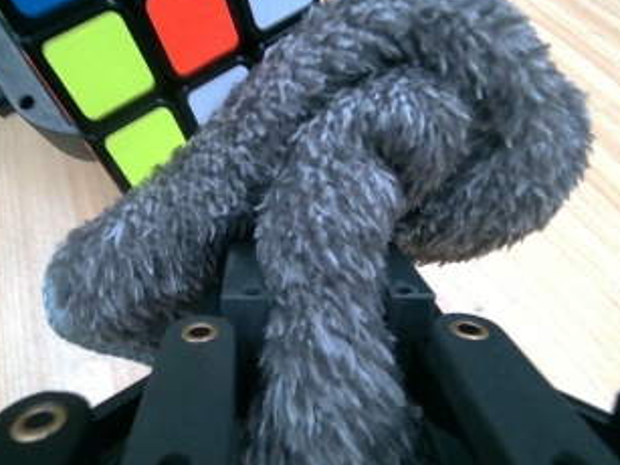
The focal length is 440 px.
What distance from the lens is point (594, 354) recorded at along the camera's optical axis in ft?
0.62

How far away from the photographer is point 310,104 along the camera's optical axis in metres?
0.08

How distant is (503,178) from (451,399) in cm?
4.3

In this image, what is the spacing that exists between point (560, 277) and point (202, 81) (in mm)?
178

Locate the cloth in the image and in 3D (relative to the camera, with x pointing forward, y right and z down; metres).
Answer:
(348, 217), at (0.075, 0.006, -0.003)

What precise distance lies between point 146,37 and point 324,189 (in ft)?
0.23

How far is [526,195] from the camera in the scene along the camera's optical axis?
3.37 inches

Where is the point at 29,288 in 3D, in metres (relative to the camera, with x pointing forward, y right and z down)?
(0.182, -0.124, 0.025)

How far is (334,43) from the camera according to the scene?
79 mm

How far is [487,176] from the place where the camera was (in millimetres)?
86

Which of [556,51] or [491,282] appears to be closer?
[491,282]

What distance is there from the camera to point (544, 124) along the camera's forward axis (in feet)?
0.27

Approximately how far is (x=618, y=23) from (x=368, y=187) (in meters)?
0.35

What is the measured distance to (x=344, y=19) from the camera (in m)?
0.08

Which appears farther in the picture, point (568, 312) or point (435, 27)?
point (568, 312)

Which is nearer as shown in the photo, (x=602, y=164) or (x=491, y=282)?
(x=491, y=282)

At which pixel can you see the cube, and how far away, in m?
[148,47], 0.112 m

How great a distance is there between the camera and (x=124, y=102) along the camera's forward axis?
11.5 cm

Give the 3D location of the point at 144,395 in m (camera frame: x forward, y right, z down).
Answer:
(0.055, -0.021, 0.021)
